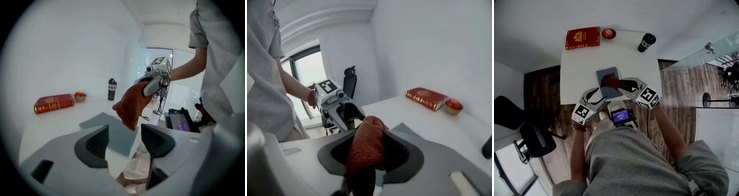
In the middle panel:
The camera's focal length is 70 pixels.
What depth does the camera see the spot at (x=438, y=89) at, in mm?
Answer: ~397 millimetres
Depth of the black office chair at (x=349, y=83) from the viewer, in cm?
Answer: ~111.4 centimetres
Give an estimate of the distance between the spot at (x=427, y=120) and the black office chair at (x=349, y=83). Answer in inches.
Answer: ~42.8 inches
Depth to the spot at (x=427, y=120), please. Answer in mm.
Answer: ~291 millimetres
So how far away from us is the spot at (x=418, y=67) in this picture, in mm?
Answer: ~529 millimetres
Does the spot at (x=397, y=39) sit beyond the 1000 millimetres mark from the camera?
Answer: no
